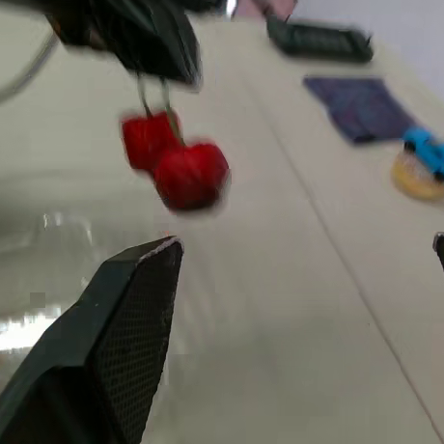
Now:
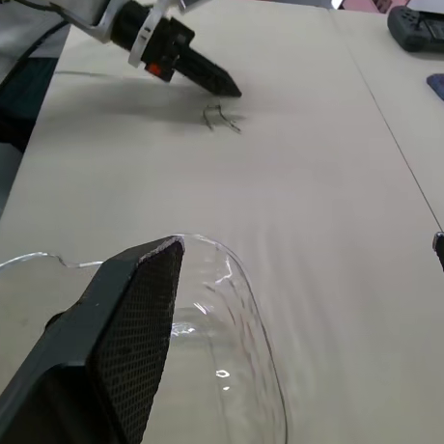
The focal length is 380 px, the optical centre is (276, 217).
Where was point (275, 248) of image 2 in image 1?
hidden
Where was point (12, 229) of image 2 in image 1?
out of view
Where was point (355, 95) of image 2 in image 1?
[239, 95]
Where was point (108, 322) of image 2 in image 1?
on the gripper
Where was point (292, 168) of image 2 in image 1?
hidden
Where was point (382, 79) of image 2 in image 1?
[263, 81]
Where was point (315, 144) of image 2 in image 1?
hidden
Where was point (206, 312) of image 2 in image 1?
hidden
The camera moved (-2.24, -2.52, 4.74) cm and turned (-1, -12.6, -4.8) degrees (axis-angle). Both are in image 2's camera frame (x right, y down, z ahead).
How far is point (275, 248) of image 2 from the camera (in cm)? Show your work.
In image 1: hidden, so can't triangulate
Estimated depth: about 32.4 cm
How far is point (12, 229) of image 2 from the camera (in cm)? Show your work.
In image 1: out of view, so can't triangulate
Estimated depth: about 30.2 cm
